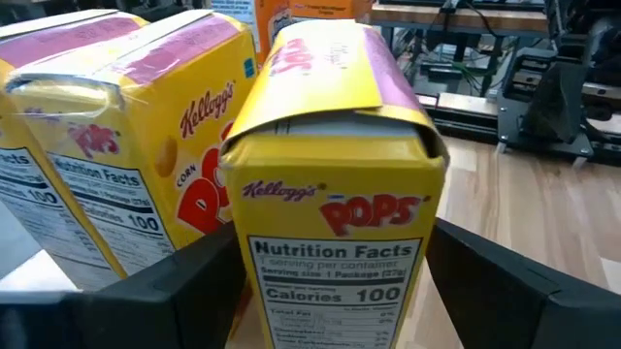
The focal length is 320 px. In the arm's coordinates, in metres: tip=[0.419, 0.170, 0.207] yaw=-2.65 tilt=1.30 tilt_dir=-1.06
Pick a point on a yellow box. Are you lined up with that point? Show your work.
Yellow box: at (335, 159)
Where the gripper would land if it went straight down: (341, 231)
Error right in the image: about -0.003 m
Error up in the image: about -0.028 m, ignoring height (the point only appears above the landing spot because of the viewpoint)
Image right, in the arm's axes = (cos(yaw), sin(yaw)) = (cos(-2.65), sin(-2.65)) = (-0.882, -0.472)
Image up, in the arm's axes = (-sin(yaw), cos(yaw)) = (0.472, -0.882)
Move = error right * image right + error up * image up = -0.003 * (-0.882, -0.472) + (-0.028) * (0.472, -0.882) = (-0.011, 0.026) m
New position = tip + move = (0.419, 0.170) + (-0.011, 0.026) = (0.408, 0.196) m
Distance to move = sqrt((-0.011)^2 + 0.026^2) = 0.028 m
Lined up (within 0.02 m)? 0.028 >= 0.02, so no
